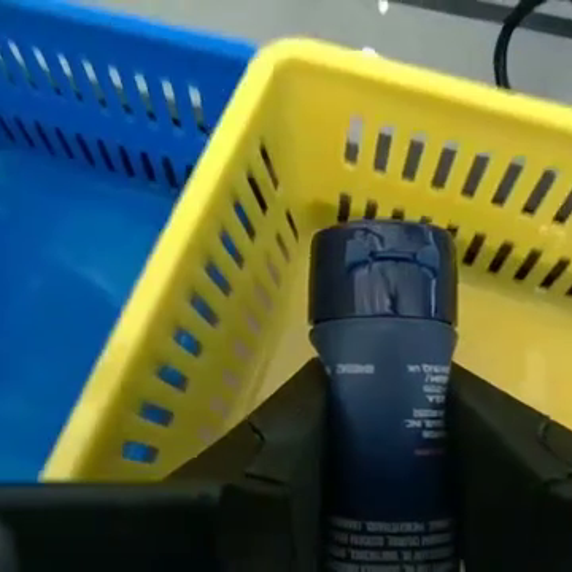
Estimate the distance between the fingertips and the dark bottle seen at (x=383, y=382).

The fingertips are 21mm from the dark bottle seen at (x=383, y=382).

